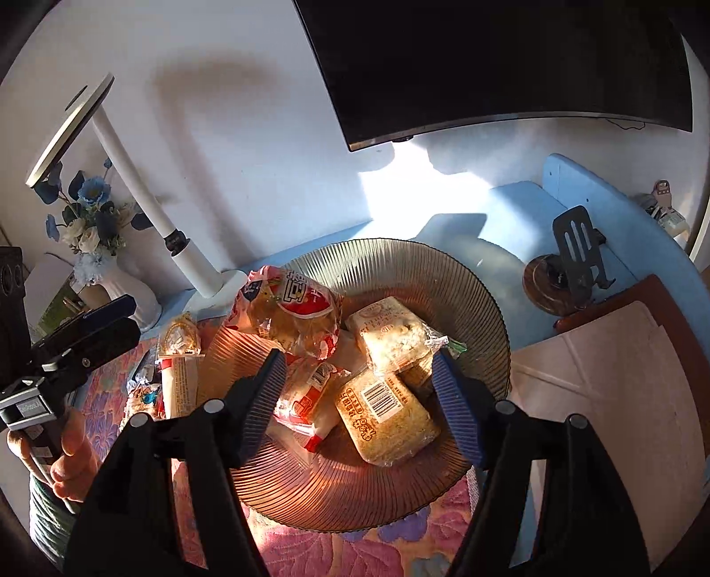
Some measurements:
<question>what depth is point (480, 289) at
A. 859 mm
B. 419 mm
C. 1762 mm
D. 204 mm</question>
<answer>D</answer>
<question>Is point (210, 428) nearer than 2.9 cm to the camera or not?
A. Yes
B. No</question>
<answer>B</answer>
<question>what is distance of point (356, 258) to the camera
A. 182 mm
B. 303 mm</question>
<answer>B</answer>
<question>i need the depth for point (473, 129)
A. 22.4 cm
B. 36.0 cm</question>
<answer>B</answer>
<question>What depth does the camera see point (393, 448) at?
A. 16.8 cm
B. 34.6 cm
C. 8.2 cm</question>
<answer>A</answer>
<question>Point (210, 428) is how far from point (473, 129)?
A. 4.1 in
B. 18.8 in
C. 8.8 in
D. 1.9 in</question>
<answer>B</answer>
